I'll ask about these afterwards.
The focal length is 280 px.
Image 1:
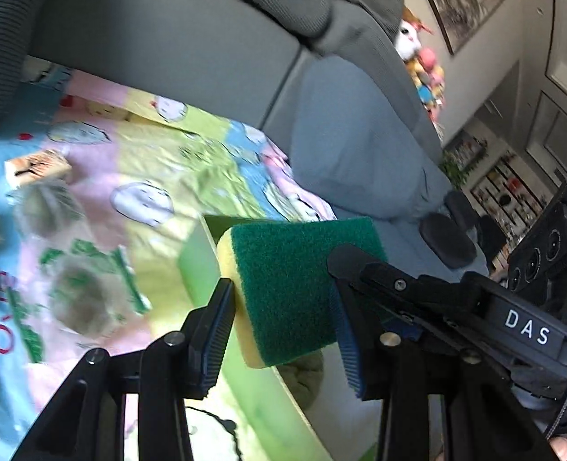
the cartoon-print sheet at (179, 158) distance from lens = 43cm.
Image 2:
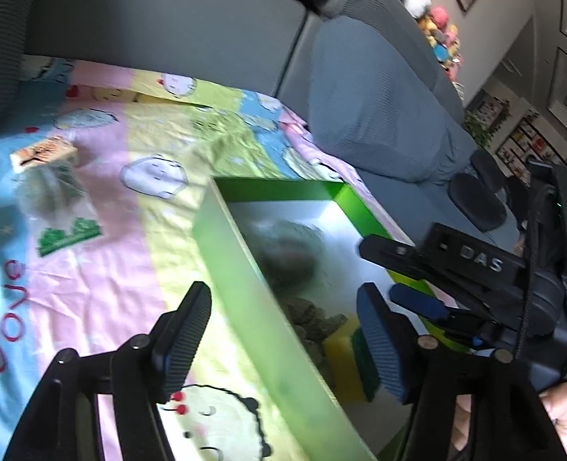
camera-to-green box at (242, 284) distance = 20cm.
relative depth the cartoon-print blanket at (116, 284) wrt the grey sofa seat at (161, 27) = -18cm.
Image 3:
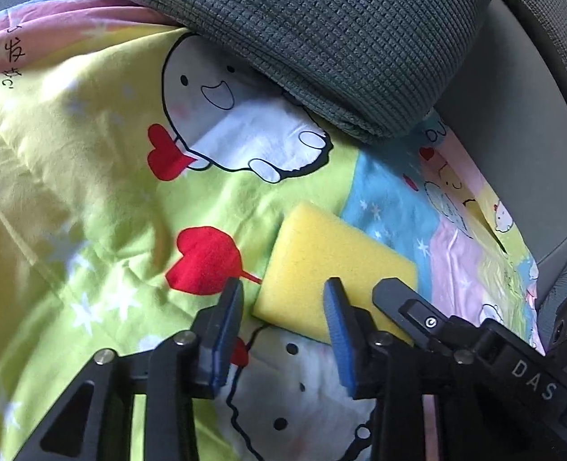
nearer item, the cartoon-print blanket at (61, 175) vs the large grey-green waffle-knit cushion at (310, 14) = The cartoon-print blanket.
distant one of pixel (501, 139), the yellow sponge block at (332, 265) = Pixel (501, 139).
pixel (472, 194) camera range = 40cm.
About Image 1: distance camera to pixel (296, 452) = 16cm.
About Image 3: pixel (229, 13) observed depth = 14cm.
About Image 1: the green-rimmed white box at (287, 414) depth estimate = 17cm.
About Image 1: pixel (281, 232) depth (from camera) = 12cm.
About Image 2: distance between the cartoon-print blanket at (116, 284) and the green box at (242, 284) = 11cm.
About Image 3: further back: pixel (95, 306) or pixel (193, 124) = Pixel (193, 124).
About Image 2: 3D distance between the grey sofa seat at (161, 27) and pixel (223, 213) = 44cm.
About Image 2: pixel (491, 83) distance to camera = 312cm.
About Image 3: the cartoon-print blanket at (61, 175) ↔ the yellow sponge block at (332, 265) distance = 14cm.
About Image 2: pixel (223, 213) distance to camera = 21cm.
